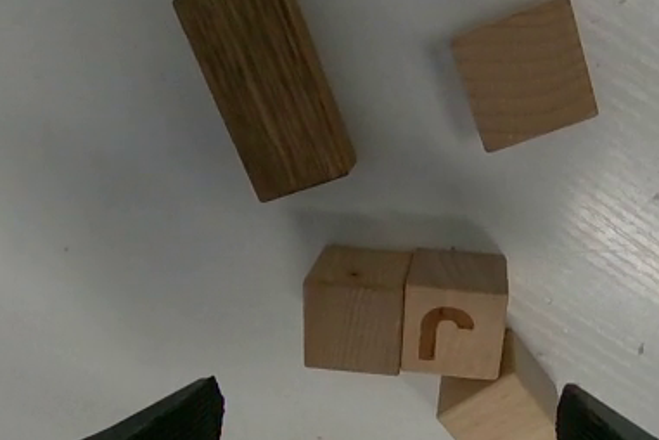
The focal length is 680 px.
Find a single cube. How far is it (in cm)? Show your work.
Position in the image: (523, 71)
Edge pixels: (505, 14), (547, 132)
Size in pixels = √((547 − 505)² + (132 − 14)²) = 125 px
True size ≈ 3.0 cm
Depth = focal length × true size / size in pixels = 680 × 3.0 / 125 = 16.3 cm
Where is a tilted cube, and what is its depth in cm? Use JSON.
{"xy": [500, 418], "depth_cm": 21.1}
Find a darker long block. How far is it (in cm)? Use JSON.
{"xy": [265, 80], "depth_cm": 18.6}
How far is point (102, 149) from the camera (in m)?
0.214
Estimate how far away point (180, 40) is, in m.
0.197
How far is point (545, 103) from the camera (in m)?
0.169
